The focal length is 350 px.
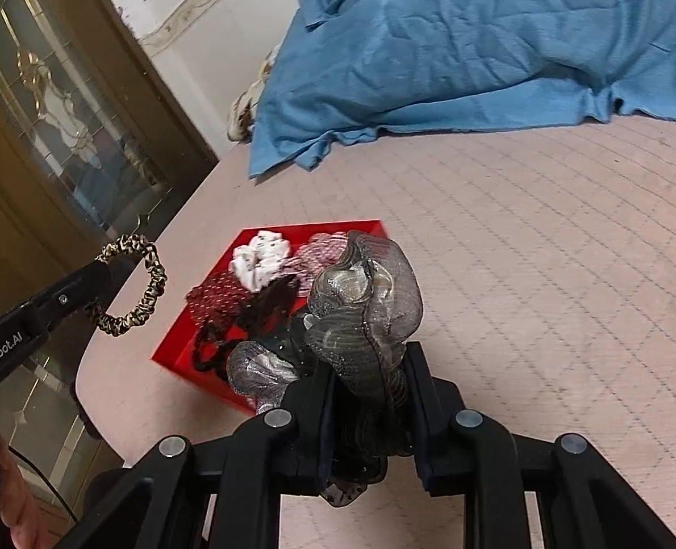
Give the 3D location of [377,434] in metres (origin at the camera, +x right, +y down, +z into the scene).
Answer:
(0.011, 0.047, 0.095)

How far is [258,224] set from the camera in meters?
0.58

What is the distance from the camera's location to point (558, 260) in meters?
0.27

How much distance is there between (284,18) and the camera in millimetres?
821

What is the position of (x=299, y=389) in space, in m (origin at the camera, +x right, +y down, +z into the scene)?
(-0.011, 0.031, 0.091)

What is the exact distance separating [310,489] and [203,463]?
2.5 cm

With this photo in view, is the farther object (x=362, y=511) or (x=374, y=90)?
(x=374, y=90)

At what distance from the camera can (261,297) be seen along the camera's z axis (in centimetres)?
35.8

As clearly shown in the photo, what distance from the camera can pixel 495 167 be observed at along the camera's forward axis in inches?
15.46

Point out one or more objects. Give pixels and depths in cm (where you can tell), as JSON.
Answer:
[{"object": "grey sheer scrunchie", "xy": [367, 301], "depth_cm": 10.0}, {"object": "red tray", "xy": [174, 352], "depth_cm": 41.5}, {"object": "glass-panelled door", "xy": [32, 96]}]

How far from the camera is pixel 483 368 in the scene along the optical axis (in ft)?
0.80

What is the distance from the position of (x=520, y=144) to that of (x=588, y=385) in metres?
0.34

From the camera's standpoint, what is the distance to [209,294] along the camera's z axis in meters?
0.42

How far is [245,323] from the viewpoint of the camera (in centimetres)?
35.3

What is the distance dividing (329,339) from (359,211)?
380 millimetres

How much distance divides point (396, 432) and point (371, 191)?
42.6 cm

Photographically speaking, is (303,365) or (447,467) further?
(303,365)

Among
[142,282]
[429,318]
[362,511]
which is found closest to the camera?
[362,511]
